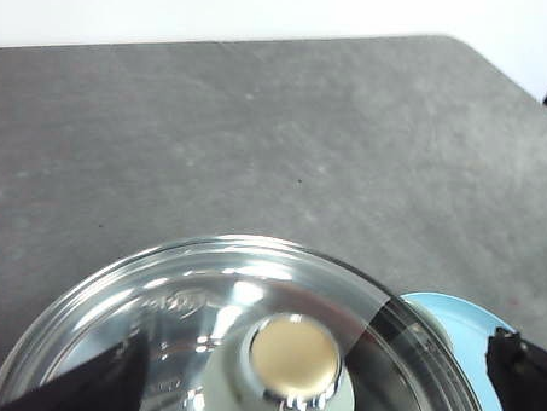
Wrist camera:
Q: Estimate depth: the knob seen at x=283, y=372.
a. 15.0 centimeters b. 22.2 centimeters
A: b
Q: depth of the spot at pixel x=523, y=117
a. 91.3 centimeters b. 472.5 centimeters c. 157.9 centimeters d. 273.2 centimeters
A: a
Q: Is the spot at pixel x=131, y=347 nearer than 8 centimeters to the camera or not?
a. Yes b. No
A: b
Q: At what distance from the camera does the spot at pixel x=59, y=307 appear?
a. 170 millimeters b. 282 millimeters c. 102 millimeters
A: b
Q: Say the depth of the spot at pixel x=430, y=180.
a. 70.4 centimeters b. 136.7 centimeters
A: a
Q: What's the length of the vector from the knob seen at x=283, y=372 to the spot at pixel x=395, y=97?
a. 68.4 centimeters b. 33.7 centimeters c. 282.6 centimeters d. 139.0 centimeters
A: a
